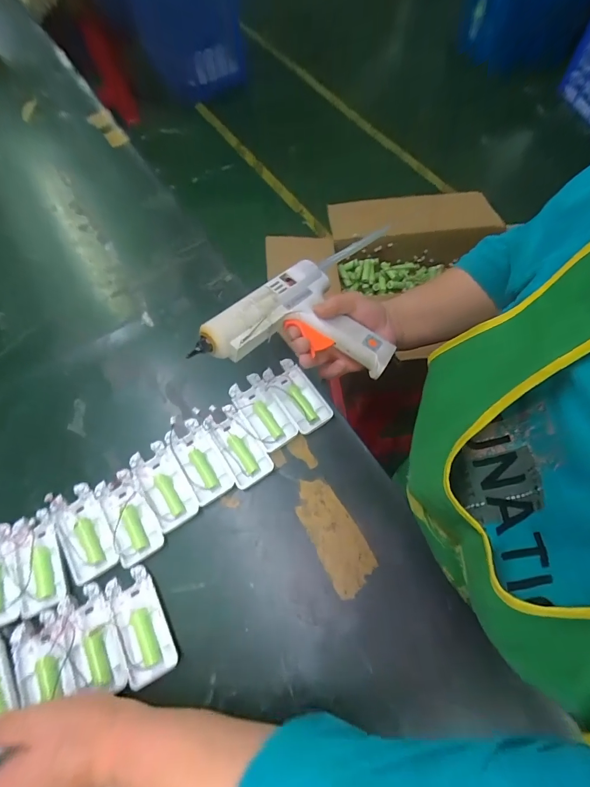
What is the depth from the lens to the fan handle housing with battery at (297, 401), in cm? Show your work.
Opposite edges: (280, 361), (325, 424)
Real size across the view ≈ 9.4 cm
Size in the image = sqrt((325 - 280)^2 + (424 - 361)^2) = 77 px
Focal length ≈ 370 px
Distance from the camera = focal length * real size / size in the image = 370 * 9.4 / 77 = 45.2 cm
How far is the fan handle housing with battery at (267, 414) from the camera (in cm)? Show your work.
Opposite edges: (235, 383), (283, 446)
Real size across the view ≈ 9.3 cm
Size in the image = sqrt((283 - 235)^2 + (446 - 383)^2) = 79 px
Distance from the camera = focal length * real size / size in the image = 370 * 9.3 / 79 = 43.6 cm
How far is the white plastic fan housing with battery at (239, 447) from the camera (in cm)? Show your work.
Opposite edges: (211, 406), (254, 485)
Real size across the view ≈ 10.3 cm
Size in the image = sqrt((254 - 211)^2 + (485 - 406)^2) = 90 px
Distance from the camera = focal length * real size / size in the image = 370 * 10.3 / 90 = 42.3 cm
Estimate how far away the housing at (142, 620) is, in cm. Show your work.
Opposite edges: (130, 570), (159, 679)
Real size across the view ≈ 10.8 cm
Size in the image = sqrt((159 - 130)^2 + (679 - 570)^2) = 113 px
Distance from the camera = focal length * real size / size in the image = 370 * 10.8 / 113 = 35.4 cm
